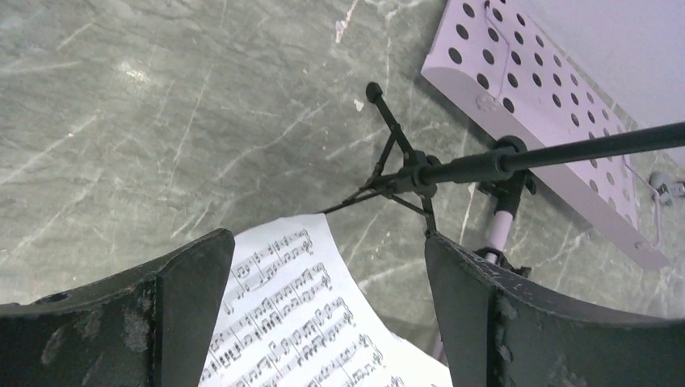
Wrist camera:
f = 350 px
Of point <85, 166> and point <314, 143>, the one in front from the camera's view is point <85, 166>.
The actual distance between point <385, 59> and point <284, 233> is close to 21.8 centimetres.
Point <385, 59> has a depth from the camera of 37.8 centimetres.
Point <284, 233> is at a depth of 30.5 centimetres.
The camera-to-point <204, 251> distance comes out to 11.9 centimetres.
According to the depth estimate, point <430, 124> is 40.2 centimetres from the camera.
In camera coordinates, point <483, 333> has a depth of 8.7 centimetres.
